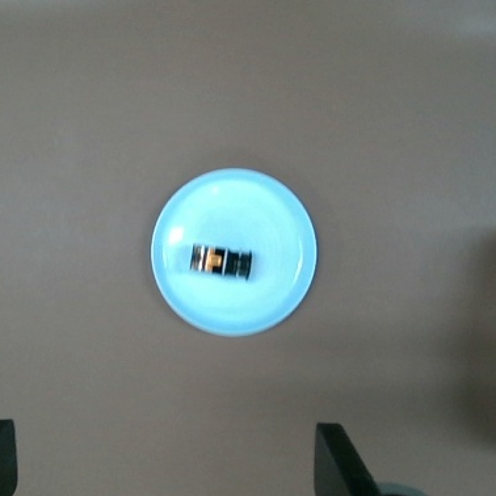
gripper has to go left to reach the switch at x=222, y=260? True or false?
false
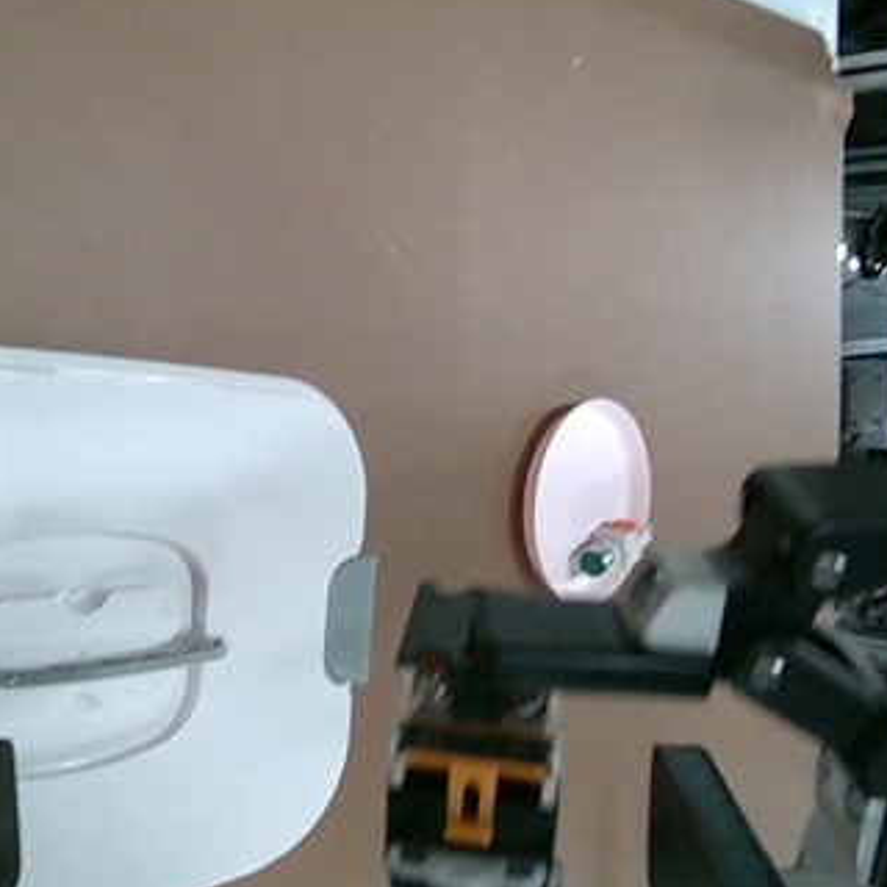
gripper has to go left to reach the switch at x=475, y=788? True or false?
false
